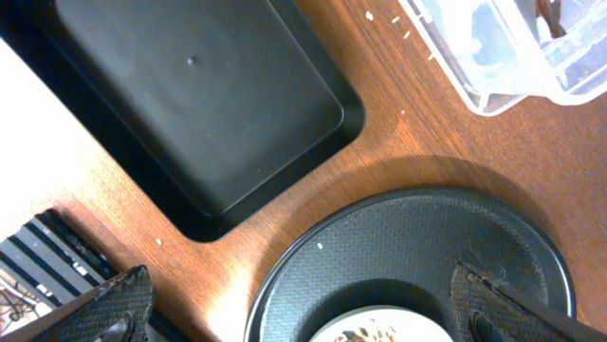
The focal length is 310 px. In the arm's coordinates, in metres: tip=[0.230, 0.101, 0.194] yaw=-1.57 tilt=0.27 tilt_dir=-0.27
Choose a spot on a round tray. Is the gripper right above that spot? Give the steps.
Round tray: pixel (374, 257)
Where the gripper would land: (287, 165)
Gap right in the image: about 0.091 m
Gap up in the image: about -0.100 m
Image right, in the arm's axes = (cos(yaw), sin(yaw)) = (cos(-1.57), sin(-1.57)) = (0.001, -1.000)
Image up, in the arm's axes = (-sin(yaw), cos(yaw)) = (1.000, 0.001)
Move = gap right * image right + gap up * image up = 0.091 * (0.001, -1.000) + (-0.100) * (1.000, 0.001) = (-0.100, -0.091) m
New position = tip + move = (0.230, 0.101) + (-0.100, -0.091) = (0.130, 0.010) m
Distance to move = sqrt((-0.100)^2 + (-0.091)^2) = 0.135 m
Lined up (within 0.02 m)? 0.135 >= 0.02, so no
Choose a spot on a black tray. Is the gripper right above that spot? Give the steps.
Black tray: pixel (201, 84)
Where the gripper would land: (287, 165)
Gap right in the image: about -0.078 m
Gap up in the image: about 0.074 m
Image right, in the arm's axes = (cos(yaw), sin(yaw)) = (cos(-1.57), sin(-1.57)) = (0.001, -1.000)
Image up, in the arm's axes = (-sin(yaw), cos(yaw)) = (1.000, 0.001)
Move = gap right * image right + gap up * image up = -0.078 * (0.001, -1.000) + 0.074 * (1.000, 0.001) = (0.074, 0.078) m
New position = tip + move = (0.230, 0.101) + (0.074, 0.078) = (0.304, 0.179) m
Distance to move = sqrt(0.074^2 + 0.078^2) = 0.108 m
Lined up (within 0.02 m)? 0.108 >= 0.02, so no
